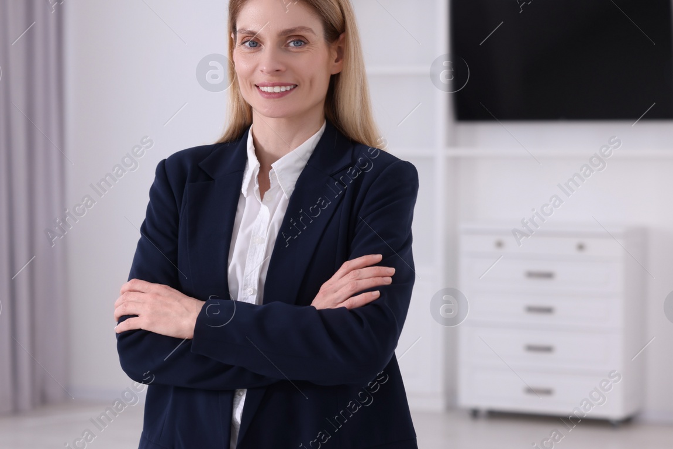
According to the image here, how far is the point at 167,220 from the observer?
1576mm

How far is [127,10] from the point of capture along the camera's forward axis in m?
4.89

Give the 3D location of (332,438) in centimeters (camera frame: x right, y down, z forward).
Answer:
(-1, 31, 137)

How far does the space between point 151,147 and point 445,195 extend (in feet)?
5.09

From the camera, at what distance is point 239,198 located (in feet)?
5.03

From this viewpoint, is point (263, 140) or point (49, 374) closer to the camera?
point (263, 140)

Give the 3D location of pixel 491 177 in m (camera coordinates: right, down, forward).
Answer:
(0.83, -0.25, 4.99)

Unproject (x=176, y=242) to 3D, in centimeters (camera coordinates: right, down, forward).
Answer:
(-27, 3, 159)

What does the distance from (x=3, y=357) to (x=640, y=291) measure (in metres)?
3.21

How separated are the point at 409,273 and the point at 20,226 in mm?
3609

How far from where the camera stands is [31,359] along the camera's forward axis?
4870mm

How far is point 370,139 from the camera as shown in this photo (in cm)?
160

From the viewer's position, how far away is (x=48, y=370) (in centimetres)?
496

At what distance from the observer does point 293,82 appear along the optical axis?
58.4 inches

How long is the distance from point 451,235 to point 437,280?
1.03ft

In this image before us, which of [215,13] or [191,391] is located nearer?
[191,391]

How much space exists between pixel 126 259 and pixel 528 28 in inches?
95.2

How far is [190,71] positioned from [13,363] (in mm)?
1736

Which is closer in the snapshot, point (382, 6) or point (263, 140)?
point (263, 140)

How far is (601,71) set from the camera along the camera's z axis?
4.68 metres

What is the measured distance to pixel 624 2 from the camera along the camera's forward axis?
4.62 meters
